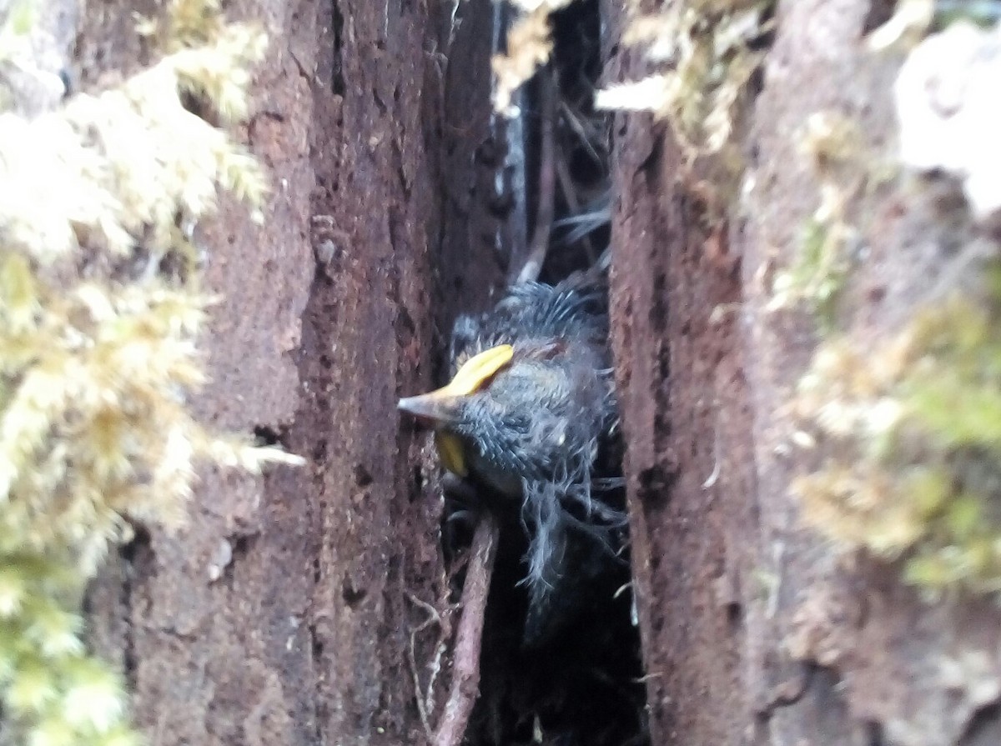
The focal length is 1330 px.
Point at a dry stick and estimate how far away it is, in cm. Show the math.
Position in the image: (542, 183)
Edge pixels: (536, 279), (550, 71)
Span in pixels = √((550 − 536)² + (279 − 71)²) = 208 px
True span ≈ 3.5 cm
Distance = focal length × true span / span in pixels = 1330 × 3.5 / 208 = 22.4 cm
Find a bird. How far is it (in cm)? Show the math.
Position in the image: (536, 433)
Edge pixels: (519, 283), (557, 628)
Span in pixels = √((557 − 519)² + (628 − 283)²) = 347 px
True span ≈ 5.0 cm
Distance = focal length × true span / span in pixels = 1330 × 5.0 / 347 = 19.2 cm
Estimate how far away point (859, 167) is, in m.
0.130
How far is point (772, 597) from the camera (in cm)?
13.7
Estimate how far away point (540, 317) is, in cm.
20.7
